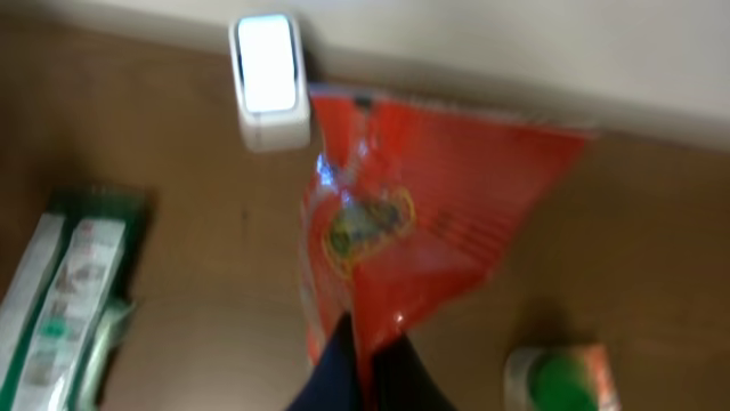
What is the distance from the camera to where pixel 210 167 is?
50.4 centimetres

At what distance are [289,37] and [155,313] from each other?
379 millimetres

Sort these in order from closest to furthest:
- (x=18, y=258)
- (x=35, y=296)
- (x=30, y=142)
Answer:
(x=35, y=296) < (x=18, y=258) < (x=30, y=142)

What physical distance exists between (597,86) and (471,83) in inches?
7.47

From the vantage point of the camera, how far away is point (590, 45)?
48.9 cm

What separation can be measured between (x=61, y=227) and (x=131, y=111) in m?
0.180

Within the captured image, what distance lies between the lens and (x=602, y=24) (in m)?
0.462

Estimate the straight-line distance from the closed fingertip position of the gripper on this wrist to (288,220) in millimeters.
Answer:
406

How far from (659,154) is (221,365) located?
67.4 cm

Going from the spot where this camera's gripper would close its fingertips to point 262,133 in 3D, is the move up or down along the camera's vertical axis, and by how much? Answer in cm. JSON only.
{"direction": "up", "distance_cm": 13.1}

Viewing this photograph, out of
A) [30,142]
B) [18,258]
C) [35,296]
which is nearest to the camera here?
[35,296]

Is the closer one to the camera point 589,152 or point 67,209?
point 67,209

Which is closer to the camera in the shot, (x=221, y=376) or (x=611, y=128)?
(x=221, y=376)

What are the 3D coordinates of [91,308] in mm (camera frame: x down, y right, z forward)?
(117, -302, 410)

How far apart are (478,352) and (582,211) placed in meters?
0.245

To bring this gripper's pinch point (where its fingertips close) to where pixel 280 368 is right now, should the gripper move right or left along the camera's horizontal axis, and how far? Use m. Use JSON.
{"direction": "left", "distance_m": 0.097}

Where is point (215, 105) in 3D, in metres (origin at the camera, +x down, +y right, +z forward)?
(-0.141, -0.211, 0.530)

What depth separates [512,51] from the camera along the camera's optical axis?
0.512 m

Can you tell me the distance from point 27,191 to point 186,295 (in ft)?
0.849

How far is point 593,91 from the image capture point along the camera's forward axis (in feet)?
1.834

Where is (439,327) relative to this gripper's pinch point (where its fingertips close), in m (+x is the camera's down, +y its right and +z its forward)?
(0.119, 0.097, 0.366)

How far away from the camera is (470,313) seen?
46.8cm

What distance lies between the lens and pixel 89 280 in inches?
16.47

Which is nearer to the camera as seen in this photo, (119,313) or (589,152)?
(119,313)

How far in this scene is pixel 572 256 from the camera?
496mm

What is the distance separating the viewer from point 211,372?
43.4 centimetres

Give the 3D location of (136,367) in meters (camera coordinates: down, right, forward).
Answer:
(0.192, -0.266, 0.432)
